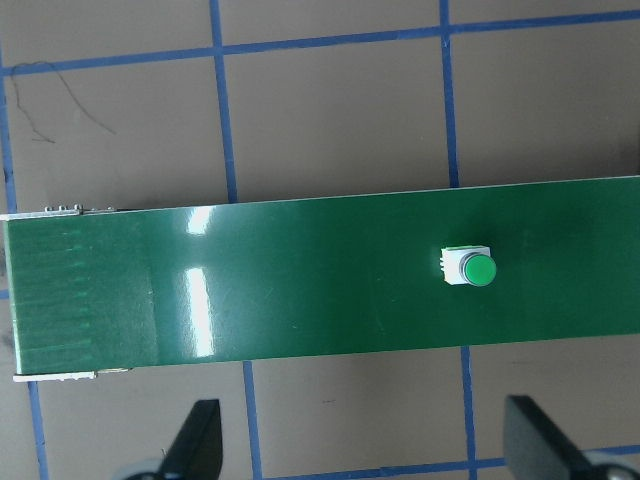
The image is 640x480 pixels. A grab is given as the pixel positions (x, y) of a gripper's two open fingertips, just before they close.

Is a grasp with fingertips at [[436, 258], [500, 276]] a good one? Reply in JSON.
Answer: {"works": true}

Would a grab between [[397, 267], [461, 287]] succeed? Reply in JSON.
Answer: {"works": false, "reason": "finger_hits_object"}

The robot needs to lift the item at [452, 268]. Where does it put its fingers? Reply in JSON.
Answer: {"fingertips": [[458, 226], [473, 304]]}

